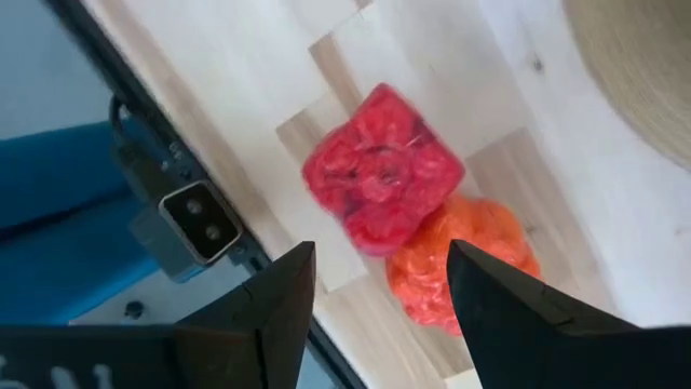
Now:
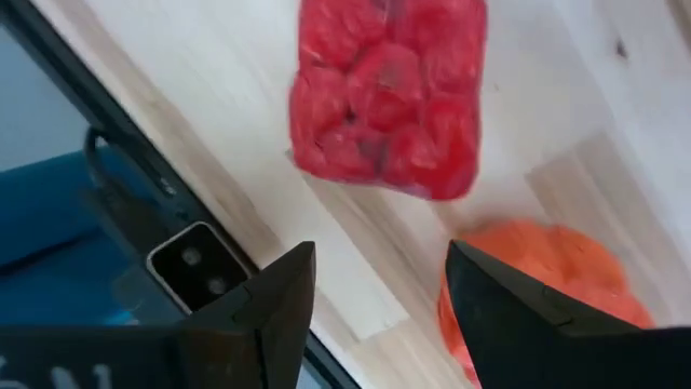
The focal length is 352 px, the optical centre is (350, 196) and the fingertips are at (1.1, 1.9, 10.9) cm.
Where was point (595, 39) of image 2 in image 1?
[516, 52]
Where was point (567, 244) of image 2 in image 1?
[485, 211]
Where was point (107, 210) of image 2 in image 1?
[127, 165]
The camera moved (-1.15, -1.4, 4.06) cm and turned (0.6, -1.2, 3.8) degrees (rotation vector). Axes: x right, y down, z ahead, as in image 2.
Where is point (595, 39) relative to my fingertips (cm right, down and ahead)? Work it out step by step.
Match in image 1: (516, 52)
Lens distortion: small
With the camera's turn undone = (516, 52) rotated by (-0.6, 1.2, -3.8) degrees = (514, 44)
Parallax in x = 514 - 595 = -81 px
Pixels from centre = 514 - 350 = 164 px
Depth = (focal length * move right - pixels from centre * move ahead) / parallax = (352 * (-1.15) - 164 * 4.06) / (-81) = (-404.8 - 665.84) / (-81) = -1070.64 / (-81) = 13.2 cm
Right of the camera ≈ 9.4 cm
Down from the camera ≈ -6.0 cm
Offset = (right, down, depth) - fingertips = (9.4, -6.0, 13.2) - (1.1, 1.9, 10.9) = (8.3, -7.9, 2.3) cm
Is that point where the fingertips would close? no
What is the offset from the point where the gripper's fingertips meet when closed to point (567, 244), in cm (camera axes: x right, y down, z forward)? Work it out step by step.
Match in image 1: (485, 211)
Lens distortion: small
With the camera's turn undone = (485, 211) rotated by (-0.6, 1.2, -3.8) degrees = (494, 206)
Parallax in x = 494 - 567 = -73 px
Pixels from centre = 494 - 350 = 144 px
Depth = (focal length * move right - pixels from centre * move ahead) / parallax = (352 * (-1.15) - 144 * 4.06) / (-73) = (-404.8 - 584.64) / (-73) = -989.44 / (-73) = 13.6 cm
Right of the camera = (x - centre x) * depth / focal length = (567 - 350) * 13.6 / 352 = 8.4 cm
Down from the camera = (y - centre y) * depth / focal length = (244 - 196) * 13.6 / 352 = 1.9 cm
Offset = (right, down, depth) - fingertips = (8.4, 1.9, 13.6) - (1.1, 1.9, 10.9) = (7.3, 0.0, 2.7) cm
Is that point where the fingertips would close? no
